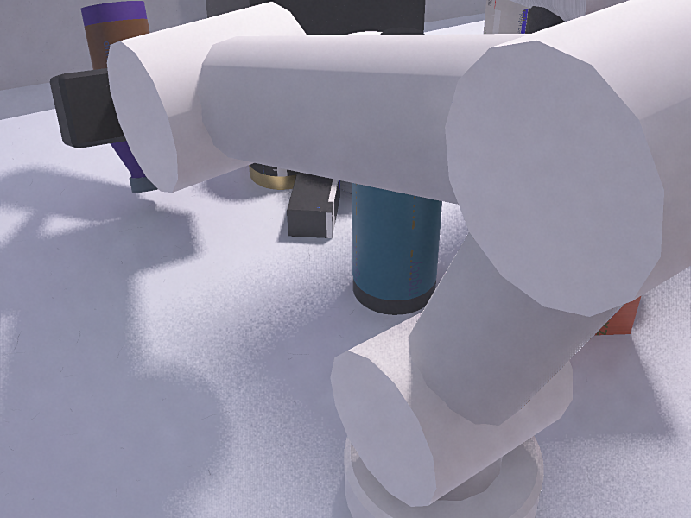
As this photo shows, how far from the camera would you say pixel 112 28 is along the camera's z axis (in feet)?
2.224

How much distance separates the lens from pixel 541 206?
25.8 centimetres

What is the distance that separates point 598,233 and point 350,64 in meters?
0.150

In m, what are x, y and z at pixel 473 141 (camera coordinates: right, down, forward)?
(0.044, -0.040, 0.273)

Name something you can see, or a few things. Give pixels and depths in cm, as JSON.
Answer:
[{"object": "box", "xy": [313, 206], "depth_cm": 69.6}]

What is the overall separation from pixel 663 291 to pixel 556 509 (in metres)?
0.240

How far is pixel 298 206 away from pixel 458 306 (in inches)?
14.42

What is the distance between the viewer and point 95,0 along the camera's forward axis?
280.0 cm

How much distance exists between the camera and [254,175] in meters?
0.776

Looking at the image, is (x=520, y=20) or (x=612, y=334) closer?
(x=612, y=334)

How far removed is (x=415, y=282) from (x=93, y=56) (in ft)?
1.120

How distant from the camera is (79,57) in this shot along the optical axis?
2895 mm

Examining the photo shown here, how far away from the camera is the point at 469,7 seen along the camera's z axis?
3345 mm

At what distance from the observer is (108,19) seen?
26.61 inches

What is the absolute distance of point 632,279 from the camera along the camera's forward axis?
237 mm

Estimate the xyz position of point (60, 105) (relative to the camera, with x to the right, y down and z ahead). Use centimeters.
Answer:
(-21.6, -11.6, 60.7)

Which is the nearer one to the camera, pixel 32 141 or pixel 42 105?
pixel 32 141

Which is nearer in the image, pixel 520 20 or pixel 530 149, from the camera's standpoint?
pixel 530 149
